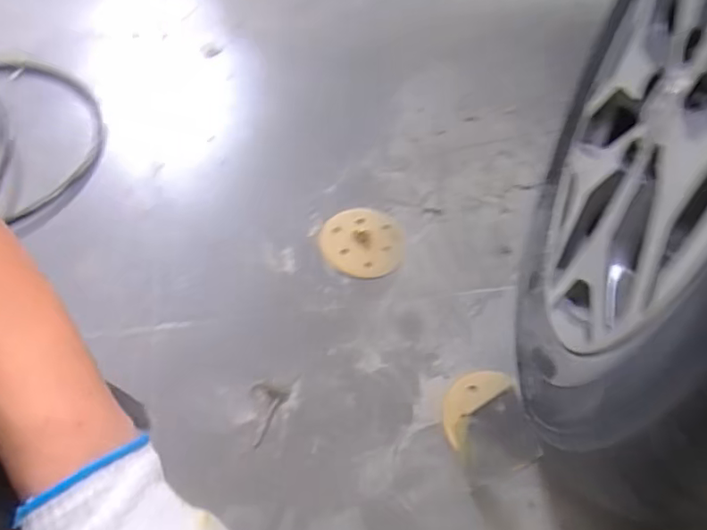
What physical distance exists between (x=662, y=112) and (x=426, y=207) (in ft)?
1.26

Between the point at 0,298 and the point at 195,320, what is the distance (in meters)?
0.43

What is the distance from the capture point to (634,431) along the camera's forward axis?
13.96 inches

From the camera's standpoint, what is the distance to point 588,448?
41.3 centimetres

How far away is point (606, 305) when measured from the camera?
48.6 cm

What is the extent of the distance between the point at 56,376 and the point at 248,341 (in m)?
0.43

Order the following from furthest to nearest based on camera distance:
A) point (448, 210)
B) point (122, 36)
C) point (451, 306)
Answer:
point (122, 36) > point (448, 210) > point (451, 306)

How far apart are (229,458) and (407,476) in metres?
0.19

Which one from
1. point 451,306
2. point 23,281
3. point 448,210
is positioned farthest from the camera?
point 448,210

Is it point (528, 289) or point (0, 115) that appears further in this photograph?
point (0, 115)

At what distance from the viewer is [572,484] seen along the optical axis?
0.65 metres

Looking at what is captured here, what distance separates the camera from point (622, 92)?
0.63 m

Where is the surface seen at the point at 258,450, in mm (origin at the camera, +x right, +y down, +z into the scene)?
(-103, 201, 646)

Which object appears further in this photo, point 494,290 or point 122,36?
point 122,36

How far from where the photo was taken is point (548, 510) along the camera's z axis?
0.64 m

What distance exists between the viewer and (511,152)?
3.018ft

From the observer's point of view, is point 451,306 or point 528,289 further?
point 451,306

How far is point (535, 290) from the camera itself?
0.68m

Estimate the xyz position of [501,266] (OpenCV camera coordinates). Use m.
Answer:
(0.206, 0.001, 0.807)

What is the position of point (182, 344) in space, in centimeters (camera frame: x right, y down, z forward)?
(-20.5, 9.6, 71.2)

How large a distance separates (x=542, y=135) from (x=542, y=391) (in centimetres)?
53.1

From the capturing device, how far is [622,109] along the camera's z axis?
0.64 m

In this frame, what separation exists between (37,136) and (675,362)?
97.0cm
